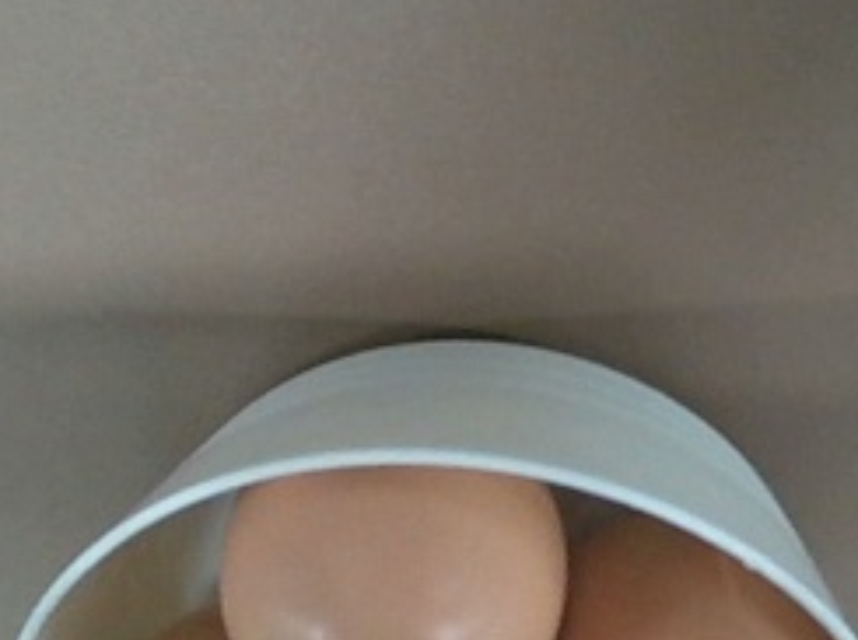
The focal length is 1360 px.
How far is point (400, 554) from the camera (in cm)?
14.7
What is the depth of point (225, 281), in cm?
18.5
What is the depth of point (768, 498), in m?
0.183
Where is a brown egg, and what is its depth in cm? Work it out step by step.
Pixel: (390, 592)
Edges: (225, 610), (558, 610)
Apparent size = 558 - 225 = 333 px
Real size ~ 3.8 cm
Distance from the camera = focal length * real size / apparent size = 1360 * 3.8 / 333 = 15.5 cm
